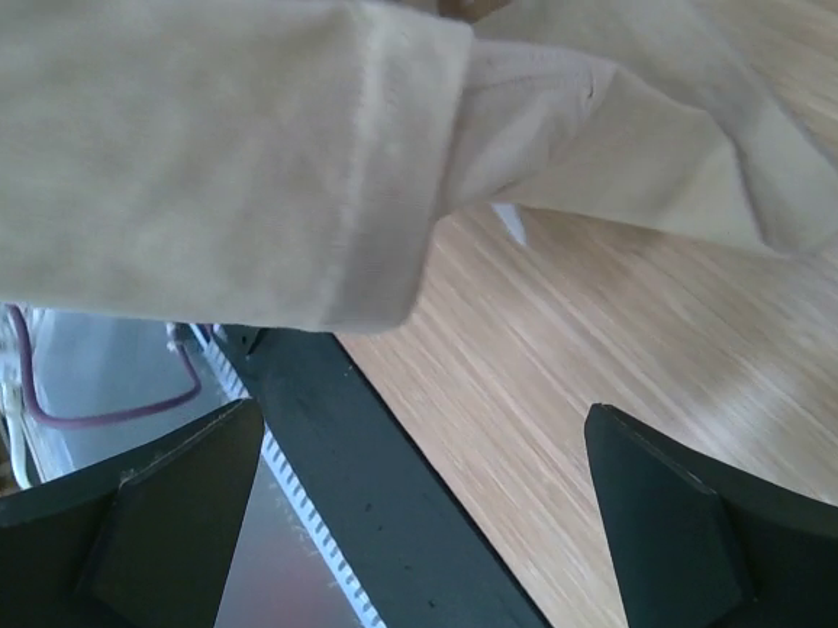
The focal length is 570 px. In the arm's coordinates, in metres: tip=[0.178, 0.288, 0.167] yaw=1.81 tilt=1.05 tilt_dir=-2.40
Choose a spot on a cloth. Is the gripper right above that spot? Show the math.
Cloth: pixel (184, 160)
Going straight down, the gripper lands at: (630, 385)
Gap right in the image ≈ -0.036 m
Gap up in the image ≈ 0.063 m
Image right, in the arm's axes = (cos(yaw), sin(yaw)) = (cos(1.81), sin(1.81)) = (-0.237, 0.972)
Image up, in the arm's axes = (-sin(yaw), cos(yaw)) = (-0.972, -0.237)
Move = gap right × image right + gap up × image up = -0.036 × (-0.237, 0.972) + 0.063 × (-0.972, -0.237) = (-0.053, -0.050) m
Target = tip + move = (0.178, 0.288) + (-0.053, -0.050) = (0.125, 0.238) m
Length of the move = √((-0.053)² + (-0.050)²) = 0.073 m
Lined up (within 0.02 m)? 0.073 ≥ 0.02, so no
